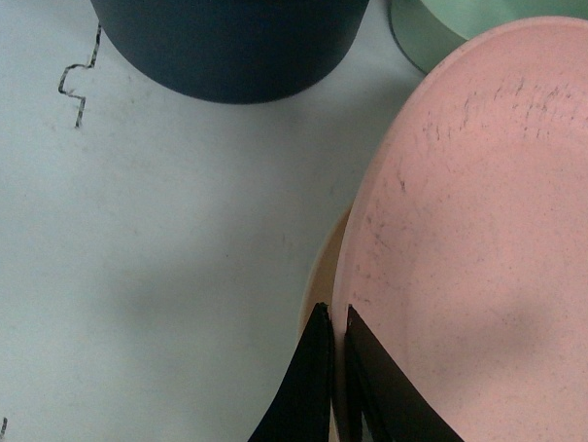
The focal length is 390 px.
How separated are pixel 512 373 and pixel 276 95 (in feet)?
0.581

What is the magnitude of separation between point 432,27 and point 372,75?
43 millimetres

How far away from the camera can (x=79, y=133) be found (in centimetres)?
20.3

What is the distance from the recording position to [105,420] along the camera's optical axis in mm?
162

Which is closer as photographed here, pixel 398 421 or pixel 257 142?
pixel 398 421

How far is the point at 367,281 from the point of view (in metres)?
0.123

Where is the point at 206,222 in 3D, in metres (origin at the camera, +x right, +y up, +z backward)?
(-0.044, -0.001, -0.197)

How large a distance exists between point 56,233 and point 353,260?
0.155m

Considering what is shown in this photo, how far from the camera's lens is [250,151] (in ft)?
0.706

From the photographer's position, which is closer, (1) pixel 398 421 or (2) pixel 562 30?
(1) pixel 398 421

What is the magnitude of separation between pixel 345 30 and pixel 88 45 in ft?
0.480

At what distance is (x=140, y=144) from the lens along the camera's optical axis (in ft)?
0.675

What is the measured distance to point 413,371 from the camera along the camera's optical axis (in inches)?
4.97

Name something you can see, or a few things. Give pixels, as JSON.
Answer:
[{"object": "beige plate", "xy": [322, 268]}]

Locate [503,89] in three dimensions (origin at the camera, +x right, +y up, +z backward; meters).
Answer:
(0.081, 0.051, -0.149)

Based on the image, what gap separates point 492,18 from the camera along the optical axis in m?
0.271

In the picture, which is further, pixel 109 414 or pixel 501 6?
pixel 501 6

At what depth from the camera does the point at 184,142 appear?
210 millimetres
